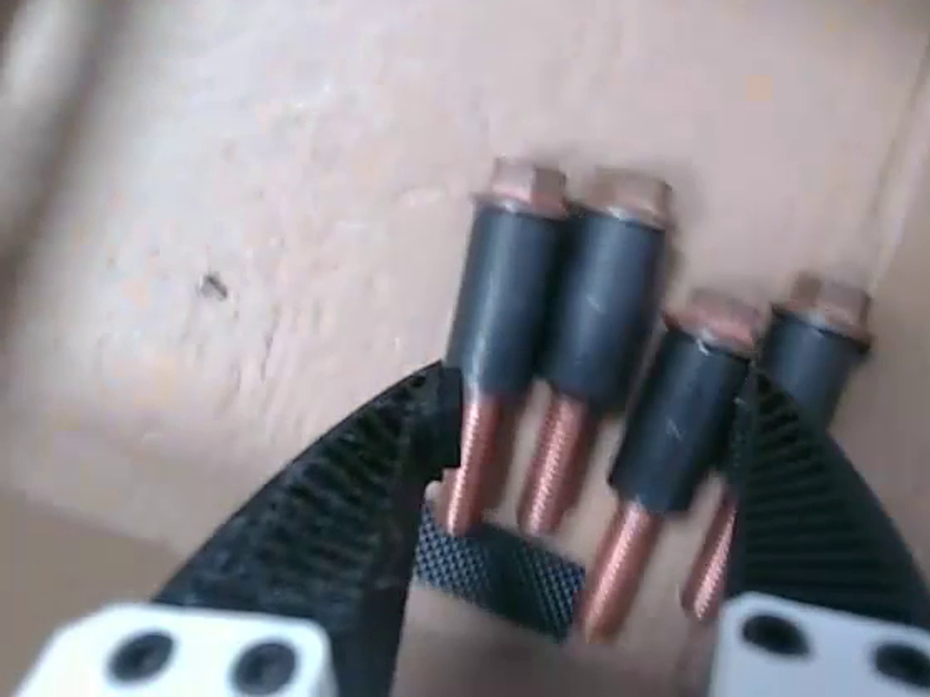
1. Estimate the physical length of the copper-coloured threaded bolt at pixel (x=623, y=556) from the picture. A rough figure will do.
Lengthwise, the copper-coloured threaded bolt at pixel (x=623, y=556) comes in at around 3 cm.
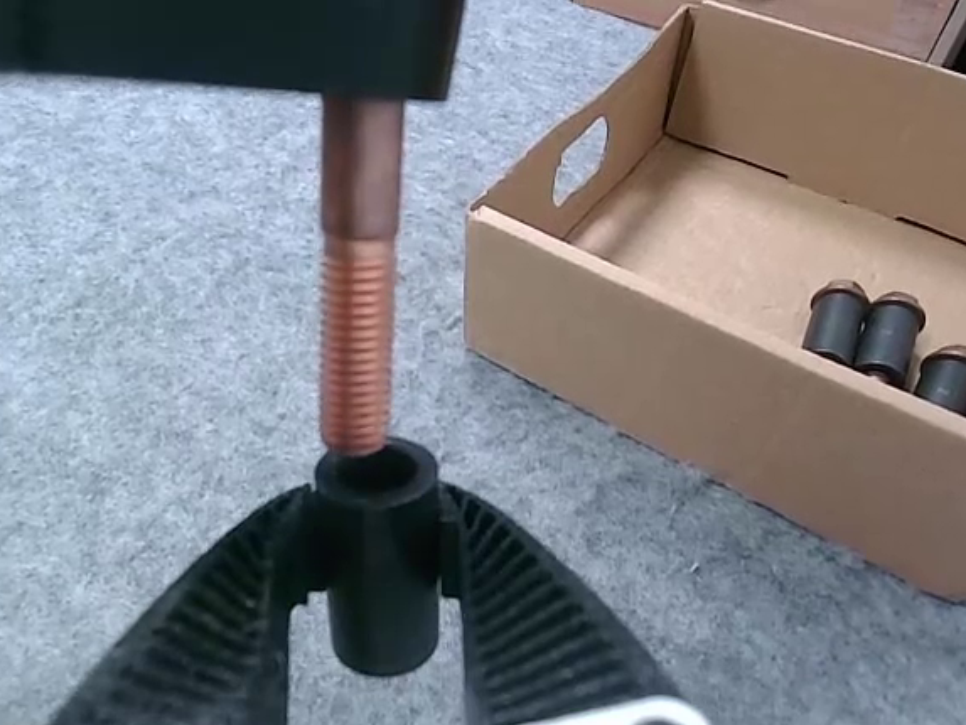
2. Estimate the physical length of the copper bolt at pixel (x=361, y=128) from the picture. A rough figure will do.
Lengthwise, the copper bolt at pixel (x=361, y=128) comes in at around 5 cm.
